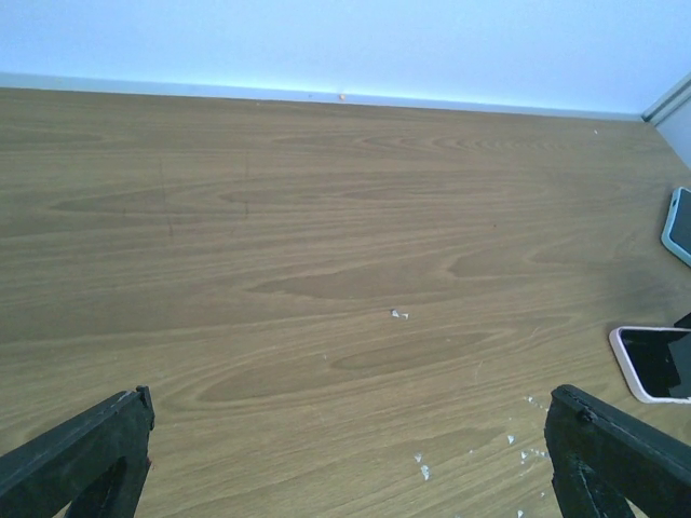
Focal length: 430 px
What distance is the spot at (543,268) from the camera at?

roughly 456 millimeters

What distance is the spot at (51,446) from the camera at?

roughly 68 millimeters

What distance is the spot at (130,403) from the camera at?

roughly 88 millimeters

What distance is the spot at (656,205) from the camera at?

roughly 600 millimeters

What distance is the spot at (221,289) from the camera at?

roughly 324 millimeters

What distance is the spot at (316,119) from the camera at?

roughly 456 millimeters

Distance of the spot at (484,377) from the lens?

roughly 361 millimeters

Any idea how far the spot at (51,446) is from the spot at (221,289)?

roughly 260 millimeters

